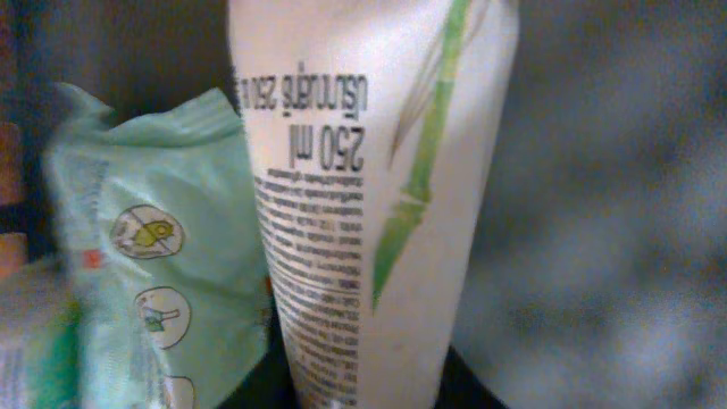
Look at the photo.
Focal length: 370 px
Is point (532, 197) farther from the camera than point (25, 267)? No
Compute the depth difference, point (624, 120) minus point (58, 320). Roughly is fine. -0.03 metres
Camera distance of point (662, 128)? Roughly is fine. 0.07 metres
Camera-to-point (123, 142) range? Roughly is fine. 0.10 metres
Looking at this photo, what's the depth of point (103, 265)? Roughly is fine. 0.10 metres
